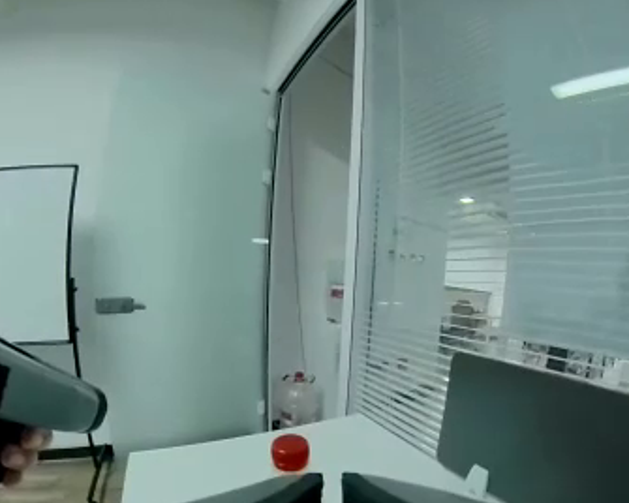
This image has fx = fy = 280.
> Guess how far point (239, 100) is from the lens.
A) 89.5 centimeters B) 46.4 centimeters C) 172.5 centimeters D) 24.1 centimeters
C)
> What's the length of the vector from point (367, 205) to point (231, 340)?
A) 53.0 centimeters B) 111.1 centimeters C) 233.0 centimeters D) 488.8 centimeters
B)
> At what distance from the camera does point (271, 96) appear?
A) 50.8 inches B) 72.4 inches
B)
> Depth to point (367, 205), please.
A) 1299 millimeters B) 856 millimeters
B)
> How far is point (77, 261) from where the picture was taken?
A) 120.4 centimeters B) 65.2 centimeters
A)
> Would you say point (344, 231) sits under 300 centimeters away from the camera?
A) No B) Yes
B)
